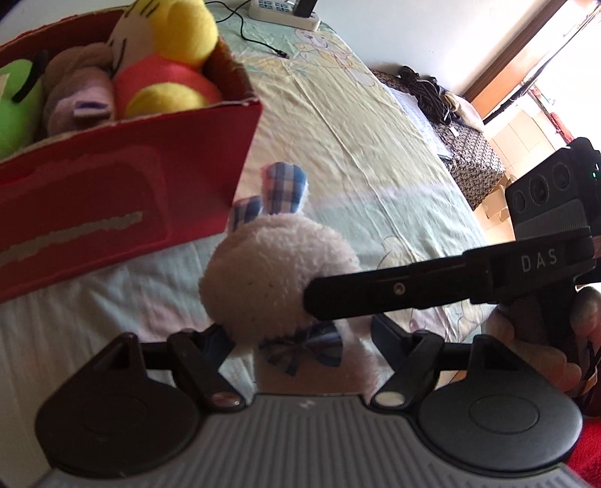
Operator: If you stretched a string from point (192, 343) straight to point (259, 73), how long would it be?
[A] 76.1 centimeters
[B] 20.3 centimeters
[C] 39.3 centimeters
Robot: C
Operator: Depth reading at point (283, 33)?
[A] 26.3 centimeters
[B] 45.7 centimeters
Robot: B
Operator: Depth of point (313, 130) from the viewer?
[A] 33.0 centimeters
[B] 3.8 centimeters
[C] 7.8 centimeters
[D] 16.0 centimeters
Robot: A
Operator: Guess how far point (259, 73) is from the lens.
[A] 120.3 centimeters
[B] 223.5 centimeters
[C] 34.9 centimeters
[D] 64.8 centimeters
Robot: C
